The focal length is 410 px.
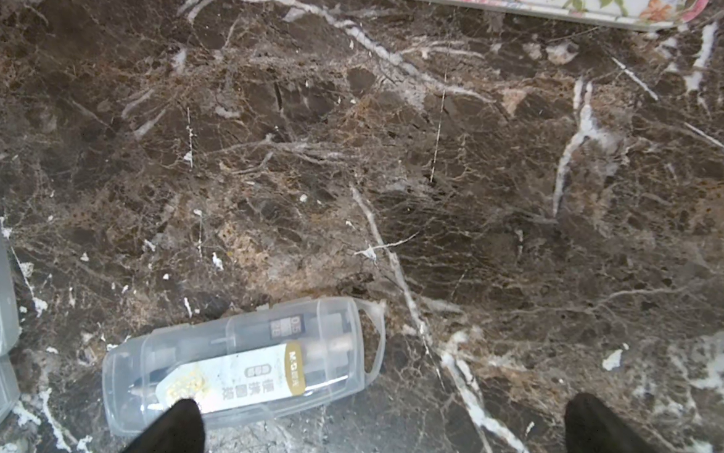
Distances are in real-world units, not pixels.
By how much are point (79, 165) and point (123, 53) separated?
69mm

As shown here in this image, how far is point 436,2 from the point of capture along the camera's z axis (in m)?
0.217

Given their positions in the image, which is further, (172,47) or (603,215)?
(172,47)

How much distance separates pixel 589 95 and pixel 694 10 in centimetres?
6.0

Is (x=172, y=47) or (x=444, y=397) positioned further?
(x=172, y=47)

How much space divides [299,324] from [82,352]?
0.425 ft

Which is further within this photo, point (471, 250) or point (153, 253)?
point (153, 253)

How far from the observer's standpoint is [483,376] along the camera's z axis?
0.675 feet

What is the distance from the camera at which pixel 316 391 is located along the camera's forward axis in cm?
20.3

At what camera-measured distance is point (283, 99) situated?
23.7 centimetres

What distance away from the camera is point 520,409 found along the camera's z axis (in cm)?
20.1

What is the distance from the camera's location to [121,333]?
0.241 m

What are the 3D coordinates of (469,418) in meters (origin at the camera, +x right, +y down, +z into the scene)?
(0.052, 0.084, 0.205)

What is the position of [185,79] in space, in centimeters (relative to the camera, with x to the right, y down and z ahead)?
(-10.5, -8.3, 24.9)

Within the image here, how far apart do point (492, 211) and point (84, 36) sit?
0.272m

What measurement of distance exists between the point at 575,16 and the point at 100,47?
0.280m

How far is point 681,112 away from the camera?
20.0 centimetres

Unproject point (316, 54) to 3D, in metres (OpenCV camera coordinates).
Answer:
(-0.026, -0.094, 0.237)

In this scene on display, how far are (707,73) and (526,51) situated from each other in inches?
3.59

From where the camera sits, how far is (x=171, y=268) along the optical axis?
0.239m

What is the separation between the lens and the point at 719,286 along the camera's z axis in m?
0.190
